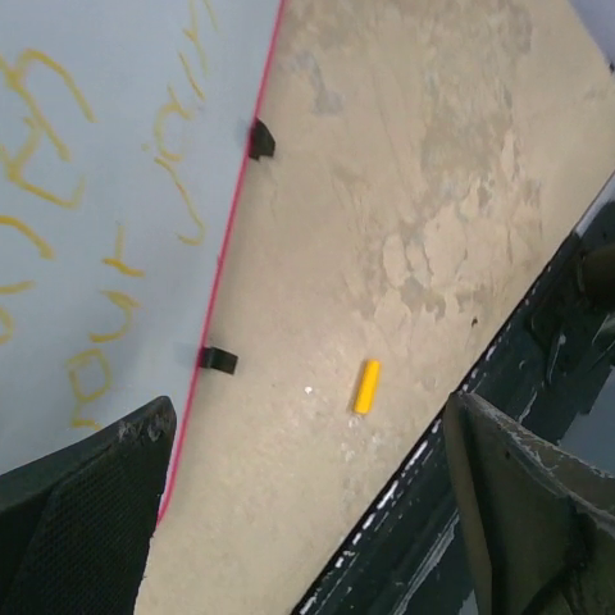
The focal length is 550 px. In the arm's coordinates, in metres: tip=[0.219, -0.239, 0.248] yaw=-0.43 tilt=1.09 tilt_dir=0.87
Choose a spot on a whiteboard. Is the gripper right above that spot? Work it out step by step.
Whiteboard: at (22, 140)
Going straight down, the gripper lands at: (169, 413)
Offset right in the picture ≈ -0.083 m
Offset up in the picture ≈ 0.090 m
Picture right, in the arm's axes = (cos(yaw), sin(yaw)) = (cos(-0.43), sin(-0.43)) = (0.909, -0.417)
Picture up, in the arm's axes = (-sin(yaw), cos(yaw)) = (0.417, 0.909)
Move = offset right · picture right + offset up · picture up = -0.083 · (0.909, -0.417) + 0.090 · (0.417, 0.909) = (-0.038, 0.116) m
Target = tip + move = (0.219, -0.239) + (-0.038, 0.116) = (0.181, -0.123) m
Distance to move = √((-0.038)² + 0.116²) = 0.122 m
Lined up (within 0.02 m)? 0.122 ≥ 0.02, so no
